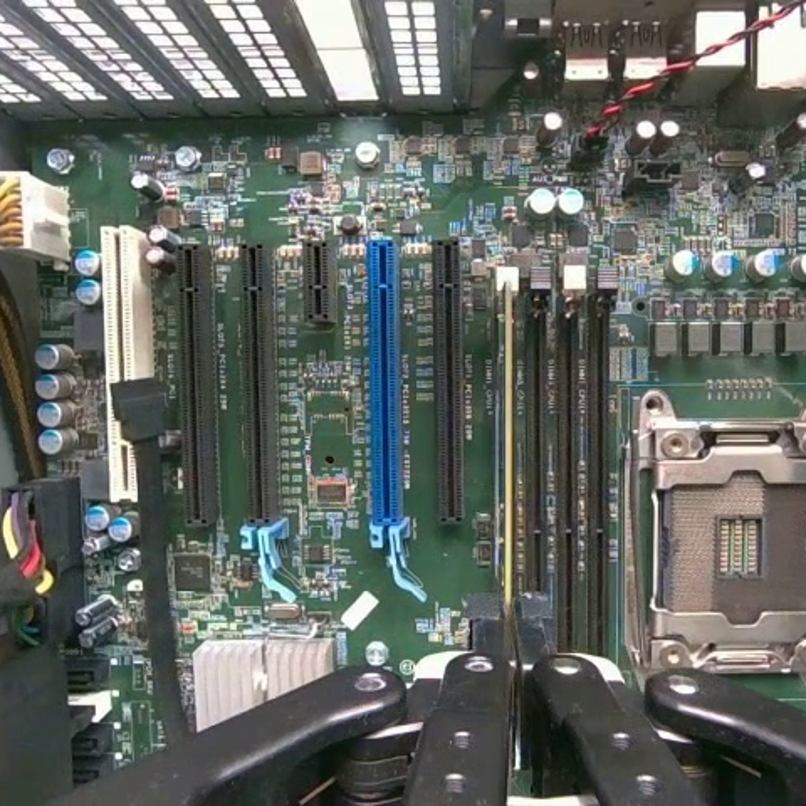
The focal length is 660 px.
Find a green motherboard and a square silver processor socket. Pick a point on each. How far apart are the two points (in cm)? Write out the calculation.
Green motherboard: pixel (321, 219), depth ~ 21.6 cm
Square silver processor socket: pixel (739, 538), depth ~ 21.8 cm
Difference across the image ~ 17.3 cm
Depth difference = 21.8 - 21.6 = 0.2 cm
Distance = sqrt(difference across the image**2 + depth difference**2) = sqrt(17.3**2 + 0.2**2) = 17.3 cm
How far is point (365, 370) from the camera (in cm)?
21.9
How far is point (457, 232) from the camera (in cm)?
21.6
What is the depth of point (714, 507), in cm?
21.7
